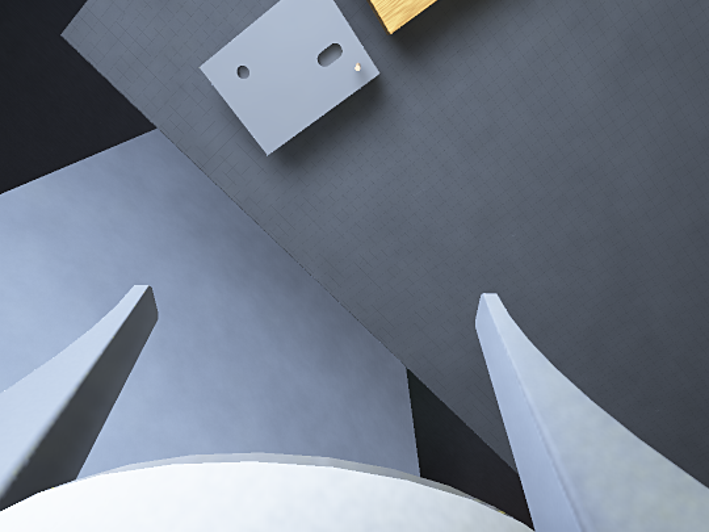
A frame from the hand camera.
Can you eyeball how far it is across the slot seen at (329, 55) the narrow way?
Approx. 1.3 cm.

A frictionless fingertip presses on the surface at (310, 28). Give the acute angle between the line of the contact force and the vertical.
Approx. 0 degrees.

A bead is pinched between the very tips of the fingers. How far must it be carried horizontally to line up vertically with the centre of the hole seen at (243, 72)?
Approx. 10.4 cm.

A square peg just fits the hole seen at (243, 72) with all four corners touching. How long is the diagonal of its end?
Approx. 1.2 cm.

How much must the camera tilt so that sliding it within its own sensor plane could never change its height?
Approx. 26 degrees.

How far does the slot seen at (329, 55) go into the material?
Approx. 1.2 cm.

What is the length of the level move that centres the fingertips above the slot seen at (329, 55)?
Approx. 5.3 cm.

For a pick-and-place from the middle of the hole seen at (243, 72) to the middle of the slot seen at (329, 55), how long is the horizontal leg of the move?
Approx. 8.1 cm.

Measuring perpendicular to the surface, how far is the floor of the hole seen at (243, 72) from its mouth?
Approx. 0.9 cm.

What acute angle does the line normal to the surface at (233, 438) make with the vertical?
Approx. 90 degrees.

